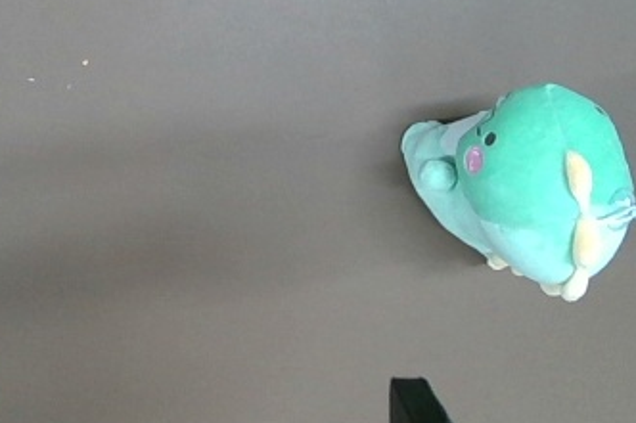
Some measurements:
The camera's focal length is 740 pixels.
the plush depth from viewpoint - 16.5 in
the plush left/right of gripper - right
